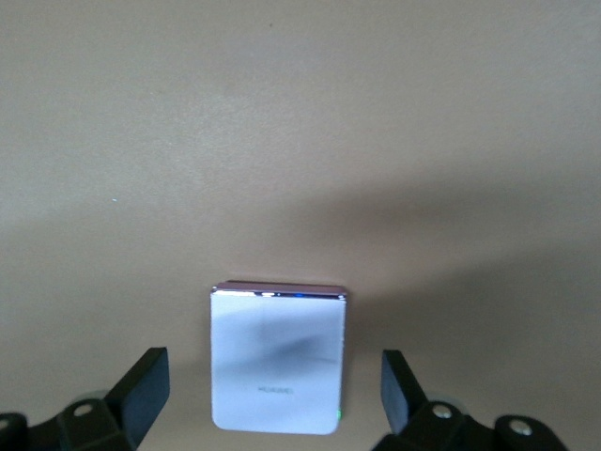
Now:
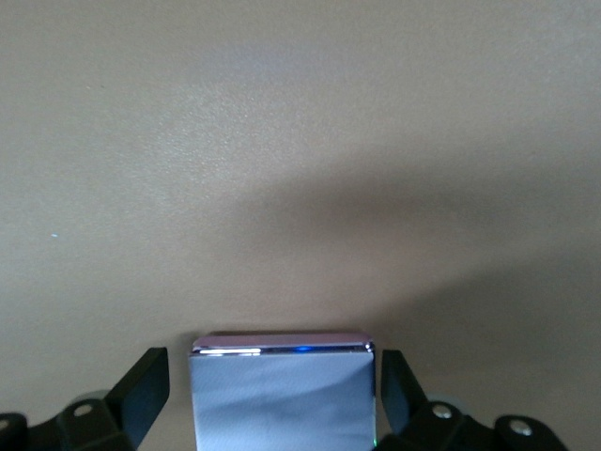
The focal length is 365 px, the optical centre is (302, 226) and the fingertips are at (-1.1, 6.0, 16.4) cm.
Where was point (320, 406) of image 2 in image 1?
[305, 341]
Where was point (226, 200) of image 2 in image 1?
[245, 183]
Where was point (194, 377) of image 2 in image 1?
[214, 309]
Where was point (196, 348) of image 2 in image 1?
[216, 288]
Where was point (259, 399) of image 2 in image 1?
[260, 334]
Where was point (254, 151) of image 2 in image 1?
[269, 148]
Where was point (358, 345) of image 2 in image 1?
[335, 295]
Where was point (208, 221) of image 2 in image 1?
[230, 197]
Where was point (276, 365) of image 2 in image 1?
[275, 306]
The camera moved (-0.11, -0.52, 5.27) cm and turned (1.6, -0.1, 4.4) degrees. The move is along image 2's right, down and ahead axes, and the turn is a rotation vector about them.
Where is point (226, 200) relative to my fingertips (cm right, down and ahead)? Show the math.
Match in image 1: (245, 183)
Lens distortion: small
With the camera's turn undone = (245, 183) rotated by (-1.6, 0.1, -4.4) degrees = (243, 198)
Shift in x = 243 − 226 = 17 px
Pixels from centre = 243 − 302 = -59 px
Depth = (focal length × move right − pixels from centre × move ahead) / shift = (365 × (-0.11) − (-59) × 5.27) / 17 = (-40.15 − (-310.93)) / 17 = 270.78 / 17 = 15.9 cm
Right of the camera = (x − centre x) × depth / focal length = (226 − 302) × 15.9 / 365 = -3.3 cm
Down from the camera = (y − centre y) × depth / focal length = (200 − 226) × 15.9 / 365 = -1.1 cm
Offset = (right, down, depth) − fingertips = (-3.3, -1.1, 15.9) − (-1.1, 6.0, 16.4) = (-2.2, -7.1, -0.5) cm
Would the fingertips close on that exact spot? no
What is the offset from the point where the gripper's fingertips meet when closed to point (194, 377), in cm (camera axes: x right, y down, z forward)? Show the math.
Match in image 1: (214, 309)
Lens distortion: small
With the camera's turn undone = (214, 309) rotated by (-1.6, 0.1, -4.4) degrees = (221, 326)
Shift in y = 326 − 377 = -51 px
Pixels from centre = 326 − 226 = 100 px
Depth = (focal length × move down − pixels from centre × move ahead) / shift = (365 × (-0.52) − 100 × 5.27) / (-51) = (-189.8 − 527) / (-51) = -716.8 / (-51) = 14.1 cm
Right of the camera = (x − centre x) × depth / focal length = (194 − 302) × 14.1 / 365 = -4.2 cm
Down from the camera = (y − centre y) × depth / focal length = (377 − 226) × 14.1 / 365 = 5.8 cm
Offset = (right, down, depth) − fingertips = (-4.2, 5.8, 14.1) − (-1.1, 6.0, 16.4) = (-3.1, -0.2, -2.3) cm
Would the fingertips close on that exact spot? maybe
